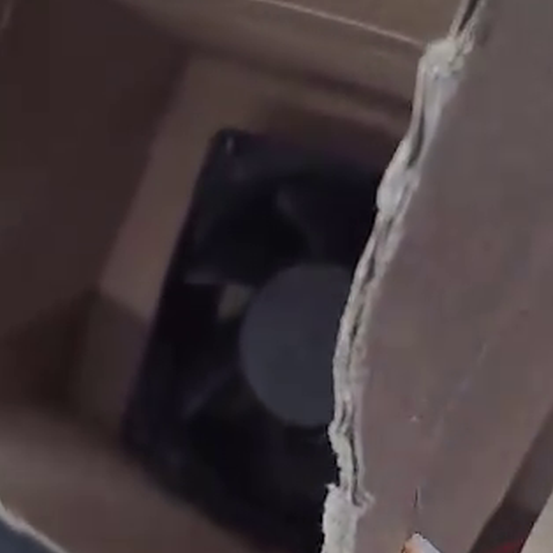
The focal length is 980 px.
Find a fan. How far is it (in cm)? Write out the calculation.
Position in the image: (228, 416)
Edges: (211, 516), (318, 154)
Apparent size = √((318 − 211)² + (516 − 154)²) = 377 px
Physical size ≈ 9.8 cm
Distance from the camera = focal length × physical size / apparent size = 980 × 9.8 / 377 = 25.5 cm
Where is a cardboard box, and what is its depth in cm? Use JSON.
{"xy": [4, 129], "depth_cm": 22.0}
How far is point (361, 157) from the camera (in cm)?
26.2
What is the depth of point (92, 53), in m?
0.24
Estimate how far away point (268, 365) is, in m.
0.24
